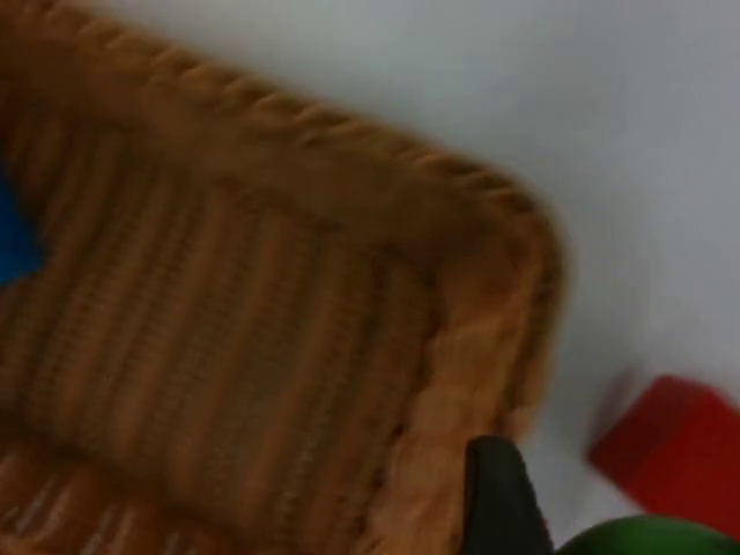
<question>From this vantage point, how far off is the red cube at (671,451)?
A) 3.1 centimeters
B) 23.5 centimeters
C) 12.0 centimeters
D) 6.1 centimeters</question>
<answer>B</answer>
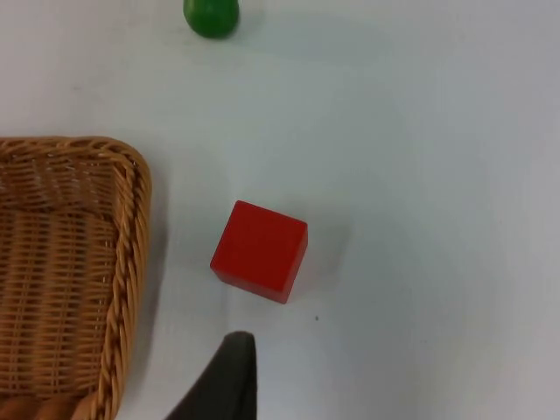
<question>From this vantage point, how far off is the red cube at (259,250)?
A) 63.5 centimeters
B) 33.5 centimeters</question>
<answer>B</answer>
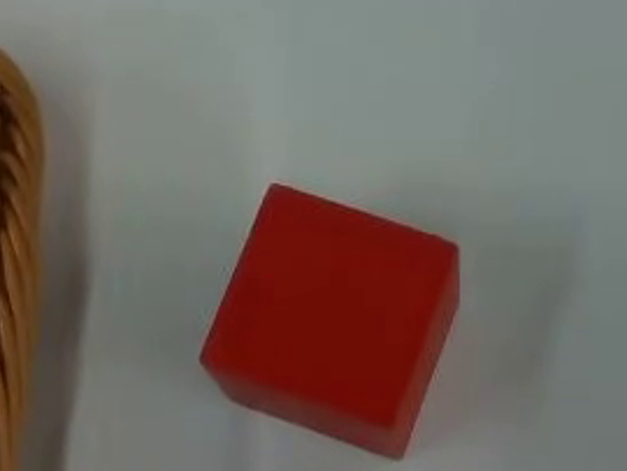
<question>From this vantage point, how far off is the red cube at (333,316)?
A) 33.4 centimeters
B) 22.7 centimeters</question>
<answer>A</answer>
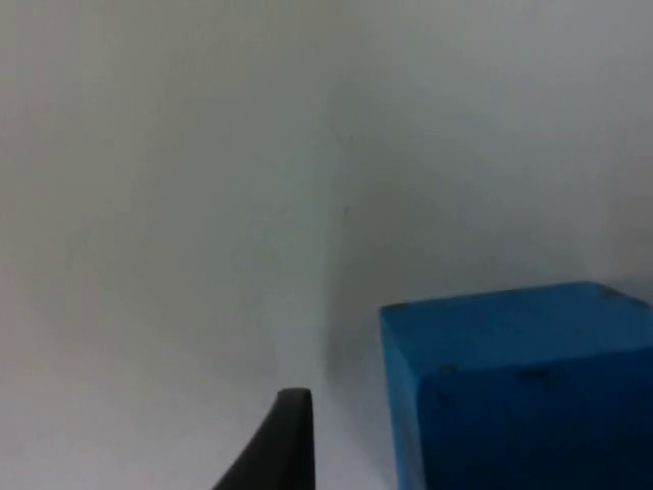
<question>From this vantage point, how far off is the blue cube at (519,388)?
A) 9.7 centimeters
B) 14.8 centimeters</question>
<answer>A</answer>
